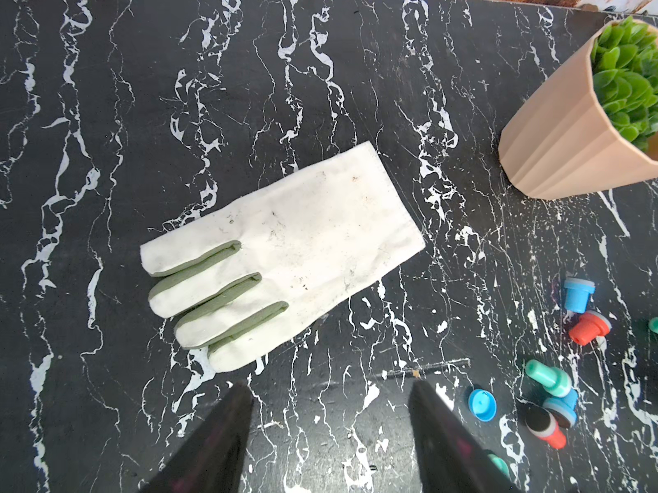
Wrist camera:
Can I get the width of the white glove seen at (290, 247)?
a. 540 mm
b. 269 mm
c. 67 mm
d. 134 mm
d
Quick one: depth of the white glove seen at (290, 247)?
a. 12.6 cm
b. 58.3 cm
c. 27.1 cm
c
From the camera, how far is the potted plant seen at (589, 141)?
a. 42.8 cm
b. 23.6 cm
b
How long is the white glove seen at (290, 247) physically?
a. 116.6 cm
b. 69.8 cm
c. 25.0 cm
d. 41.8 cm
c
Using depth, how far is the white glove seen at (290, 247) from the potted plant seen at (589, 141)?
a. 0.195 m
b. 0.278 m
b
